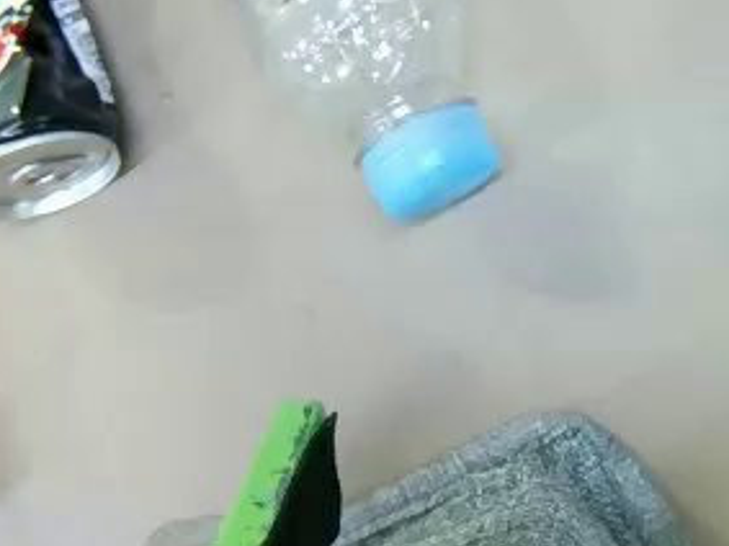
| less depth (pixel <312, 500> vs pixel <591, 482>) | pixel <312, 500> |
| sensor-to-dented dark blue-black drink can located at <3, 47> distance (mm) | 245 |
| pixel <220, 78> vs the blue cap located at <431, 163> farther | pixel <220, 78> |
